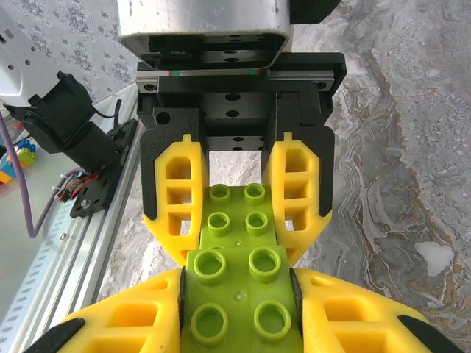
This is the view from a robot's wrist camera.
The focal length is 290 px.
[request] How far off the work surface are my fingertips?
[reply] approximately 4.4in
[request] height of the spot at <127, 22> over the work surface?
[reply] approximately 7.3in
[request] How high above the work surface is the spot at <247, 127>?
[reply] approximately 4.2in
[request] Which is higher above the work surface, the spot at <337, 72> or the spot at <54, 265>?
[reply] the spot at <337, 72>
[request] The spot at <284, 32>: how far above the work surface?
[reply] approximately 6.6in
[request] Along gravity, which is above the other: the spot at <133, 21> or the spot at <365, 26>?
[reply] the spot at <133, 21>
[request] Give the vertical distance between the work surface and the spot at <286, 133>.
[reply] approximately 4.6in
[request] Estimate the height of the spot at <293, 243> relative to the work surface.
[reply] approximately 3.3in
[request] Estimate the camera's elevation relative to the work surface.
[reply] approximately 7.7in
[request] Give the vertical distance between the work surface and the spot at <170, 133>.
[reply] approximately 5.5in
